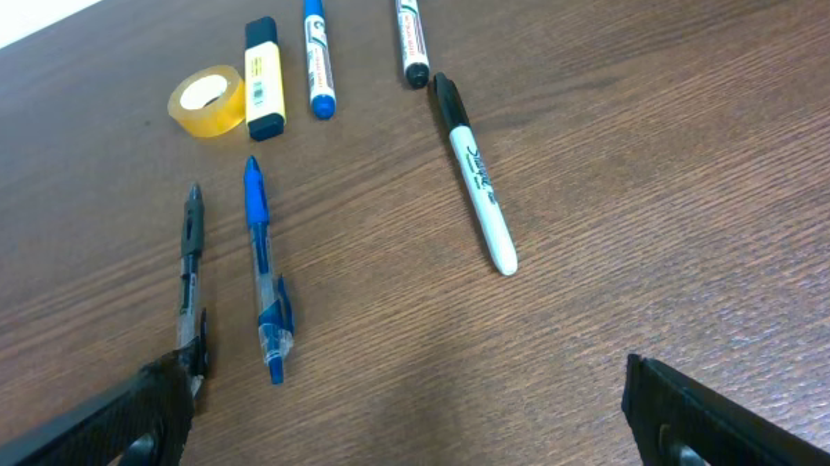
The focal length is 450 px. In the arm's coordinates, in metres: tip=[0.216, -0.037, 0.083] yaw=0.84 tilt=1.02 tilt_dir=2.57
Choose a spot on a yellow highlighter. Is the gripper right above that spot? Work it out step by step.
Yellow highlighter: at (264, 91)
Going straight down, the gripper lands at: (475, 435)
Offset right in the picture ≈ -0.125 m
Offset up in the picture ≈ 0.209 m
Picture right, in the arm's axes = (cos(yaw), sin(yaw)) = (cos(0.84), sin(0.84)) = (0.667, 0.745)
Picture up, in the arm's axes = (-sin(yaw), cos(yaw)) = (-0.745, 0.667)
Move = offset right * picture right + offset up * picture up = -0.125 * (0.667, 0.745) + 0.209 * (-0.745, 0.667) = (-0.239, 0.046) m
Target = tip + move = (0.216, -0.037) + (-0.239, 0.046) = (-0.023, 0.009) m
Distance to move = sqrt((-0.239)^2 + 0.046^2) = 0.243 m
Lined up (within 0.02 m)? 0.243 >= 0.02, so no
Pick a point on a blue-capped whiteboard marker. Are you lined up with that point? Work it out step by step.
Blue-capped whiteboard marker: at (323, 97)
Going straight down, the gripper lands at: (475, 435)
Offset right in the picture ≈ -0.081 m
Offset up in the picture ≈ 0.194 m
Picture right, in the arm's axes = (cos(yaw), sin(yaw)) = (cos(0.84), sin(0.84)) = (0.667, 0.745)
Picture up, in the arm's axes = (-sin(yaw), cos(yaw)) = (-0.745, 0.667)
Move = offset right * picture right + offset up * picture up = -0.081 * (0.667, 0.745) + 0.194 * (-0.745, 0.667) = (-0.199, 0.069) m
Target = tip + move = (0.216, -0.037) + (-0.199, 0.069) = (0.017, 0.032) m
Distance to move = sqrt((-0.199)^2 + 0.069^2) = 0.211 m
Lined up (within 0.02 m)? 0.211 >= 0.02, so no
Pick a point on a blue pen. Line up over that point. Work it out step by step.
Blue pen: at (273, 304)
Going straight down, the gripper lands at: (475, 435)
Offset right in the picture ≈ -0.094 m
Offset up in the picture ≈ 0.060 m
Picture right, in the arm's axes = (cos(yaw), sin(yaw)) = (cos(0.84), sin(0.84)) = (0.667, 0.745)
Picture up, in the arm's axes = (-sin(yaw), cos(yaw)) = (-0.745, 0.667)
Move = offset right * picture right + offset up * picture up = -0.094 * (0.667, 0.745) + 0.060 * (-0.745, 0.667) = (-0.107, -0.030) m
Target = tip + move = (0.216, -0.037) + (-0.107, -0.030) = (0.109, -0.067) m
Distance to move = sqrt((-0.107)^2 + (-0.030)^2) = 0.111 m
Lined up before moving (within 0.02 m)? 0.111 >= 0.02, so no
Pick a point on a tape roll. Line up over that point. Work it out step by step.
Tape roll: at (205, 104)
Going straight down, the gripper lands at: (475, 435)
Offset right in the picture ≈ -0.170 m
Offset up in the picture ≈ 0.209 m
Picture right, in the arm's axes = (cos(yaw), sin(yaw)) = (cos(0.84), sin(0.84)) = (0.667, 0.745)
Picture up, in the arm's axes = (-sin(yaw), cos(yaw)) = (-0.745, 0.667)
Move = offset right * picture right + offset up * picture up = -0.170 * (0.667, 0.745) + 0.209 * (-0.745, 0.667) = (-0.269, 0.013) m
Target = tip + move = (0.216, -0.037) + (-0.269, 0.013) = (-0.053, -0.024) m
Distance to move = sqrt((-0.269)^2 + 0.013^2) = 0.269 m
Lined up before moving (within 0.02 m)? 0.269 >= 0.02, so no
